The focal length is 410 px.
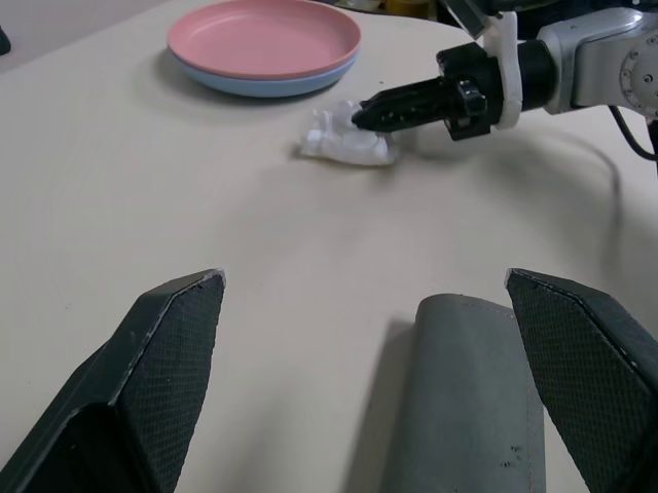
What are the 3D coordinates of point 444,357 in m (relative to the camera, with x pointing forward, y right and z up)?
(0.172, 0.049, -0.047)

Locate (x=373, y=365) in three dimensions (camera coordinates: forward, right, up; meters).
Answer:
(0.197, 0.021, -0.057)

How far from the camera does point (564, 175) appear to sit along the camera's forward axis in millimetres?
317

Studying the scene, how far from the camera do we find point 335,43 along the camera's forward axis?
1.430ft

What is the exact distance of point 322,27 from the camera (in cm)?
45.3

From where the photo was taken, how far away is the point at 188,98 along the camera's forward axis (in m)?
0.371

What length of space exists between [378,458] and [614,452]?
0.122 m

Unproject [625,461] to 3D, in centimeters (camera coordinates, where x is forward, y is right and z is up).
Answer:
(6.2, 4.5, -3.3)

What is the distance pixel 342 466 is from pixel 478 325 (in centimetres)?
8.4

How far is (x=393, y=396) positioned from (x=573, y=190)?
0.737 feet

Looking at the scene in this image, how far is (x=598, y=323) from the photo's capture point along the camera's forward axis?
68 mm

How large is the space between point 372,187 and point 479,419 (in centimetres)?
18.0

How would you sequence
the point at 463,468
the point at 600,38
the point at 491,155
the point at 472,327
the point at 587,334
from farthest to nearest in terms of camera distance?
1. the point at 491,155
2. the point at 600,38
3. the point at 472,327
4. the point at 463,468
5. the point at 587,334

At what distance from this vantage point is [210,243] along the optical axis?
0.812 ft

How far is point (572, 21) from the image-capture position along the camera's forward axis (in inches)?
10.83

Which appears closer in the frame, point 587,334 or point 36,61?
point 587,334

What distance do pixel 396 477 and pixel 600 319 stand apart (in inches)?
4.25

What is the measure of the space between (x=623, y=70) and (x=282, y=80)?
24.8 centimetres

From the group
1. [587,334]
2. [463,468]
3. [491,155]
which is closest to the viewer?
[587,334]

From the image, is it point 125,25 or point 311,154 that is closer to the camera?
point 311,154

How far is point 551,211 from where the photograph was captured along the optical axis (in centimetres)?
28.7

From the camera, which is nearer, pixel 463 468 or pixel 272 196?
pixel 463 468

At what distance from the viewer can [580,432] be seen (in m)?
0.073
